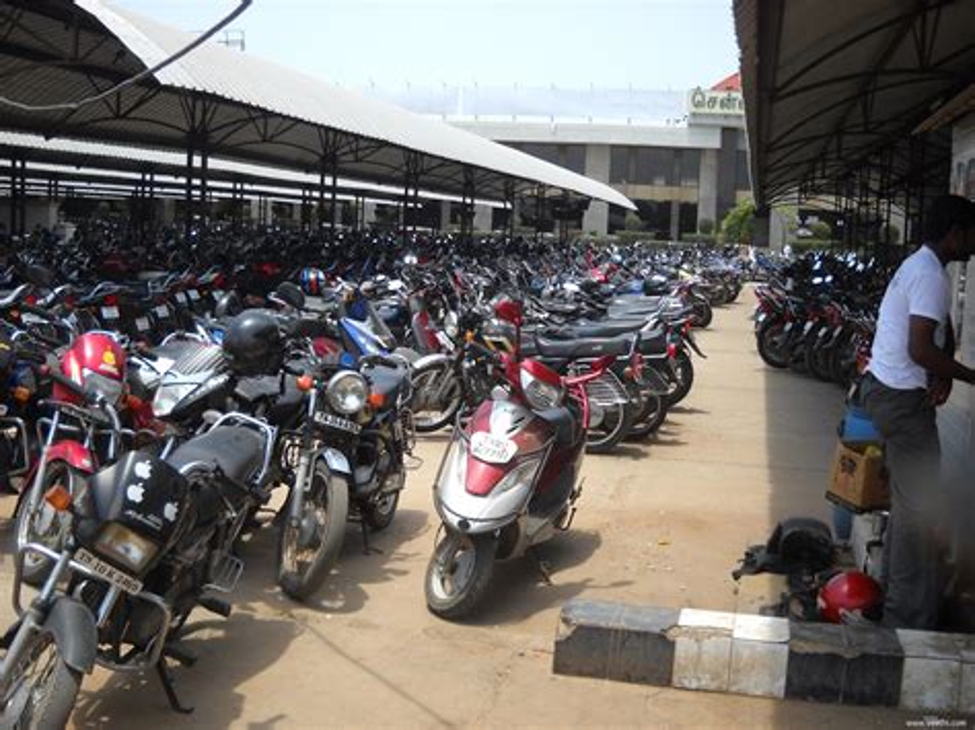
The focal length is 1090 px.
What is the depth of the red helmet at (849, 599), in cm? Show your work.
Opposite edges: (817, 596), (882, 596)
Actual size ~ 23.3 cm
Apparent size = 882 - 817 = 65 px
Distance from the camera = focal length * actual size / apparent size = 1090 * 23.3 / 65 = 390.7 cm
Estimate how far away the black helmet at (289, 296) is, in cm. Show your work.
Opposite edges: (272, 292), (304, 308)
Actual size ~ 25.6 cm
Apparent size = sqrt((304 - 272)**2 + (308 - 292)**2) = 36 px
Distance from the camera = focal length * actual size / apparent size = 1090 * 25.6 / 36 = 775.1 cm
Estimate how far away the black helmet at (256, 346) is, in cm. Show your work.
Opposite edges: (252, 308), (252, 375)
Actual size ~ 28.0 cm
Apparent size = 375 - 308 = 67 px
Distance from the camera = focal length * actual size / apparent size = 1090 * 28.0 / 67 = 455.5 cm
